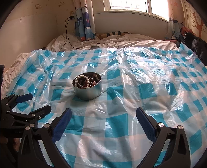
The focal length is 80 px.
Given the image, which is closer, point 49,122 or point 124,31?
point 49,122

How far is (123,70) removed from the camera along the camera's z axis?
1.062 ft

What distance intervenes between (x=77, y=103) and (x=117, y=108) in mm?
119

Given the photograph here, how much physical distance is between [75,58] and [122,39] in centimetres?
56.5

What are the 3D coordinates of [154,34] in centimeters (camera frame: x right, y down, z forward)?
(74.4, -76.3, 80.3)

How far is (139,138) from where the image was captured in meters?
0.124

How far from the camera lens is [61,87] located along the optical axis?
0.292m

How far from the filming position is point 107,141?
13.7 centimetres

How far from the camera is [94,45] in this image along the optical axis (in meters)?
0.725

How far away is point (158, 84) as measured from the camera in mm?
240

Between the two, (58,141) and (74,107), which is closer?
(58,141)

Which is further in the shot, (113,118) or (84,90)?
(84,90)

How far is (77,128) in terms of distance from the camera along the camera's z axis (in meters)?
0.173

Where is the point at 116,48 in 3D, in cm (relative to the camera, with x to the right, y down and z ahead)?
(10.3, -32.2, 61.7)

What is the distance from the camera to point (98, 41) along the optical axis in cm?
77.1

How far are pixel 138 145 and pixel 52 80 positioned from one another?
1.314ft

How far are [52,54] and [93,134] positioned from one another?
2.129 feet
